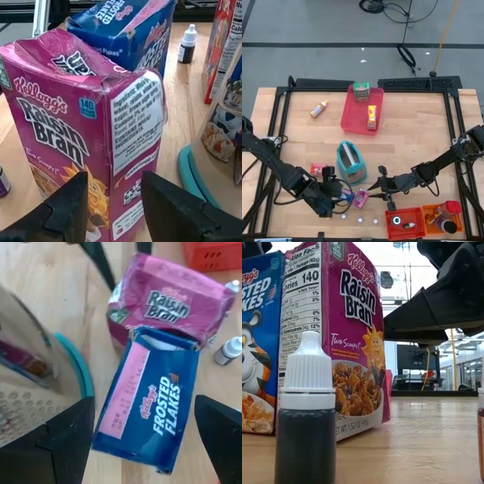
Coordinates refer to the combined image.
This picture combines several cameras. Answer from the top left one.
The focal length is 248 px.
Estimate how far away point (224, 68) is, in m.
0.238
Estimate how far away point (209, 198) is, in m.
0.166
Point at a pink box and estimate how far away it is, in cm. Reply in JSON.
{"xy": [88, 137], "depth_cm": 10.0}
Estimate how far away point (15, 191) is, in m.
0.207
